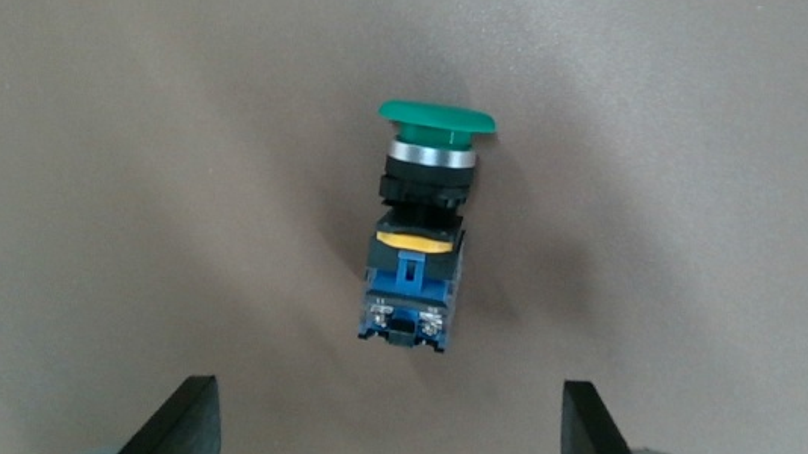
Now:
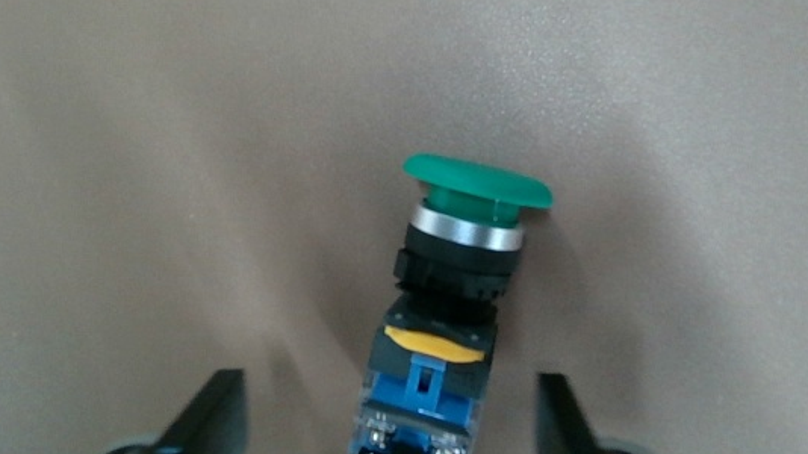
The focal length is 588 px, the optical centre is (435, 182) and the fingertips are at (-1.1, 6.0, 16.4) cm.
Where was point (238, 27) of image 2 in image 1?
[230, 10]
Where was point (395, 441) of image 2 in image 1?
[393, 319]
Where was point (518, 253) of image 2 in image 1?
[473, 169]
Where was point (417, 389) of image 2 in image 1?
[405, 278]
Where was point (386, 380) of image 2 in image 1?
[381, 274]
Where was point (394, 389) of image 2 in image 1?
[388, 280]
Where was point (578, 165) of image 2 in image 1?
[516, 98]
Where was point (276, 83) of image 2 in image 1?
[267, 55]
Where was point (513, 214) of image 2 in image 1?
[467, 139]
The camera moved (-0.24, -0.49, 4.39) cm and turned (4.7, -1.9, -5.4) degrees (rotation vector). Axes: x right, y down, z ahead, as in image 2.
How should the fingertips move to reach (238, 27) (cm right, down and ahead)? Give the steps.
In image 1: (230, 10)
Lens distortion: small
With the camera's turn undone = (230, 10) rotated by (-4.7, 1.9, 5.4) degrees = (270, 46)
Disparity in x = 270 - 238 = 32 px
Pixels from centre = 270 - 435 = -165 px
Depth = (focal length * move right - pixels from centre * move ahead) / disparity = (588 * (-0.24) - (-165) * 4.39) / 32 = (-141.12 - (-724.35)) / 32 = 583.23 / 32 = 18.2 cm
Right of the camera = (x - centre x) * depth / focal length = (238 - 435) * 18.2 / 588 = -6.1 cm
Down from the camera = (y - centre y) * depth / focal length = (27 - 182) * 18.2 / 588 = -4.8 cm
From the fingertips = (right, down, depth) - fingertips = (-6.1, -4.8, 18.2) - (-1.1, 6.0, 16.4) = (-5.0, -10.8, 1.8) cm
Would the fingertips close on that exact spot? no
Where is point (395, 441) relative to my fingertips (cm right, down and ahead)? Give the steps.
In image 1: (393, 319)
Lens distortion: small
With the camera's turn undone = (393, 319) rotated by (-4.7, 1.9, 5.4) degrees = (397, 367)
Disparity in y = 367 - 441 = -74 px
Pixels from centre = 367 - 182 = 185 px
Depth = (focal length * move down - pixels from centre * move ahead) / disparity = (588 * (-0.49) - 185 * 4.39) / (-74) = (-288.12 - 812.15) / (-74) = -1100.27 / (-74) = 14.9 cm
Right of the camera = (x - centre x) * depth / focal length = (395 - 435) * 14.9 / 588 = -1.0 cm
Down from the camera = (y - centre y) * depth / focal length = (441 - 182) * 14.9 / 588 = 6.6 cm
From the fingertips = (right, down, depth) - fingertips = (-1.0, 6.6, 14.9) - (-1.1, 6.0, 16.4) = (0.1, 0.6, -1.5) cm
Would the fingertips close on that exact spot? yes
